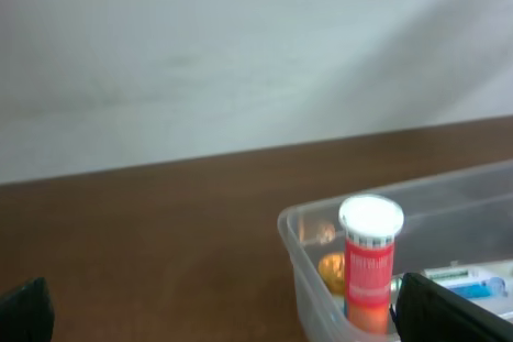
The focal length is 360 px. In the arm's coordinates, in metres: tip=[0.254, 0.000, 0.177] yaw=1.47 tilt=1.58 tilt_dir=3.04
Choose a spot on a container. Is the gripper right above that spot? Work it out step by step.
Container: at (483, 210)
Where the gripper would land: below the image
Error right in the image ~ 0.224 m
Error up in the image ~ 0.209 m
Image right, in the arm's axes = (cos(yaw), sin(yaw)) = (cos(1.47), sin(1.47)) = (0.101, 0.995)
Image up, in the arm's axes = (-sin(yaw), cos(yaw)) = (-0.995, 0.101)
Move = error right * image right + error up * image up = 0.224 * (0.101, 0.995) + 0.209 * (-0.995, 0.101) = (-0.185, 0.244) m
Target = tip + move = (0.254, 0.000) + (-0.185, 0.244) = (0.069, 0.244) m
Distance to move = sqrt((-0.185)**2 + 0.244**2) = 0.306 m
Lined up (within 0.02 m)? 0.306 >= 0.02, so no
